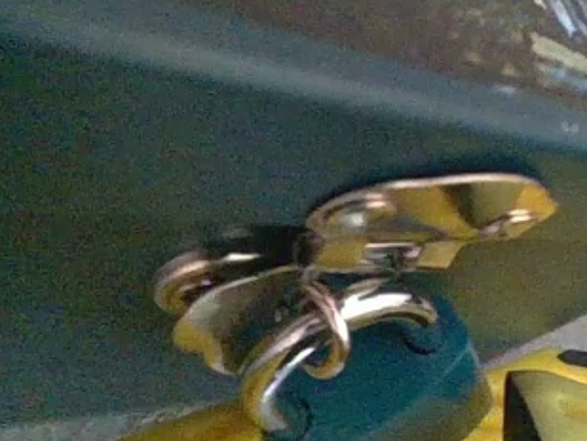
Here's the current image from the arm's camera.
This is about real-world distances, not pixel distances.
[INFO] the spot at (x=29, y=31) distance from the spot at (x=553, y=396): 7 cm
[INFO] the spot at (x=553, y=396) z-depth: 8 cm
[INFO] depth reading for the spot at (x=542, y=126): 6 cm
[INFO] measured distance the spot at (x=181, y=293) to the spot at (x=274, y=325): 1 cm
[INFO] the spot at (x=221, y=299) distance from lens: 7 cm
